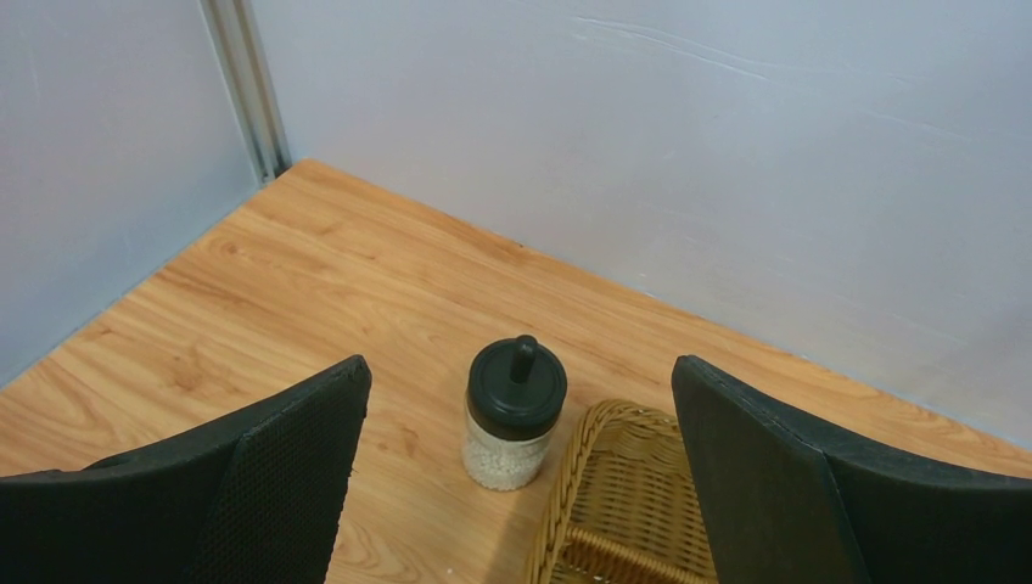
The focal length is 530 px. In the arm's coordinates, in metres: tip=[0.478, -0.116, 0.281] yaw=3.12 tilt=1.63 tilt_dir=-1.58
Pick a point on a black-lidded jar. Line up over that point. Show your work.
Black-lidded jar: at (517, 376)
Going straight down, the gripper lands: below the image
Gap right in the image ≈ 0.014 m
Gap up in the image ≈ 0.092 m
Image right, in the arm's axes = (cos(yaw), sin(yaw)) = (cos(3.12), sin(3.12)) = (-1.000, 0.022)
Image up, in the arm's axes = (-sin(yaw), cos(yaw)) = (-0.022, -1.000)
Move = gap right × image right + gap up × image up = 0.014 × (-1.000, 0.022) + 0.092 × (-0.022, -1.000) = (-0.016, -0.092) m
New position = tip + move = (0.478, -0.116) + (-0.016, -0.092) = (0.462, -0.208) m
Distance to move = √((-0.016)² + (-0.092)²) = 0.093 m
Already lined up (within 0.02 m)? 0.093 ≥ 0.02, so no
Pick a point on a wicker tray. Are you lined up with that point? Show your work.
Wicker tray: at (593, 548)
Going straight down, the gripper lands: below the image
Gap right in the image ≈ 0.071 m
Gap up in the image ≈ 0.018 m
Image right, in the arm's axes = (cos(yaw), sin(yaw)) = (cos(3.12), sin(3.12)) = (-1.000, 0.022)
Image up, in the arm's axes = (-sin(yaw), cos(yaw)) = (-0.022, -1.000)
Move = gap right × image right + gap up × image up = 0.071 × (-1.000, 0.022) + 0.018 × (-0.022, -1.000) = (-0.071, -0.016) m
New position = tip + move = (0.478, -0.116) + (-0.071, -0.016) = (0.407, -0.132) m
Distance to move = √((-0.071)² + (-0.016)²) = 0.073 m
Lined up (within 0.02 m)? 0.073 ≥ 0.02, so no
